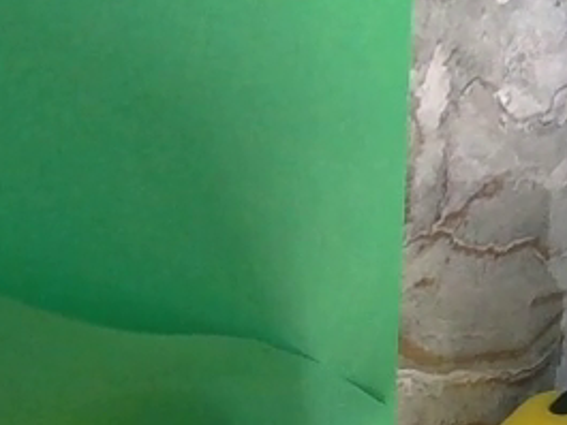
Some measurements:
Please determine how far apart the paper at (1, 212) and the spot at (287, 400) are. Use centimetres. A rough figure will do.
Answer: They're about 4 cm apart.
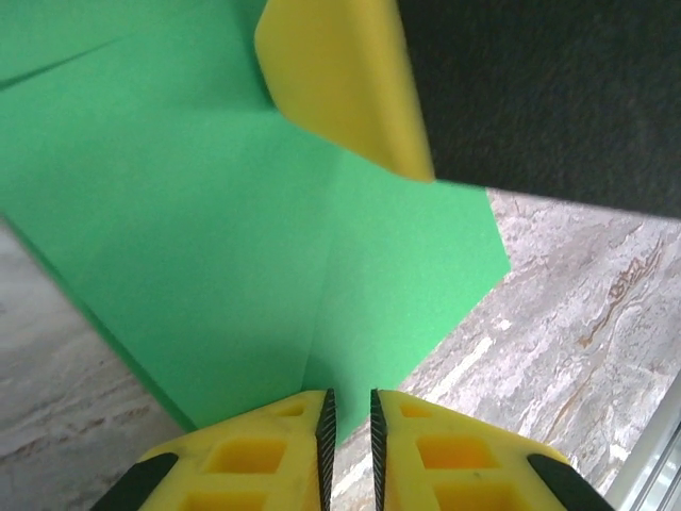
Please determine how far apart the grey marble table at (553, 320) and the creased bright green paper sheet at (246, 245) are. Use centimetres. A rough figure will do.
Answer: They're about 12 cm apart.
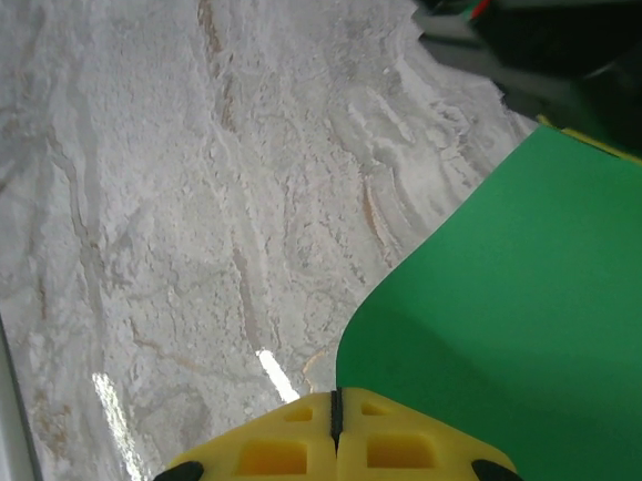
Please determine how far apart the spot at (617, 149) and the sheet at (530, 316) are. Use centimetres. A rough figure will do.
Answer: They're about 6 cm apart.
